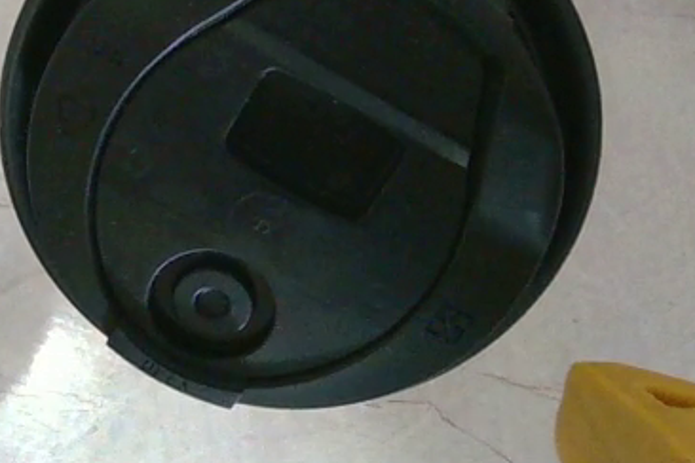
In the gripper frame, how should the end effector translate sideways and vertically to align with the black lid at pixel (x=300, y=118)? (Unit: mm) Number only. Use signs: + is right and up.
5, 32
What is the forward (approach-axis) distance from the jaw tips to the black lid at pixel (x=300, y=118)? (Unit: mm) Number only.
18
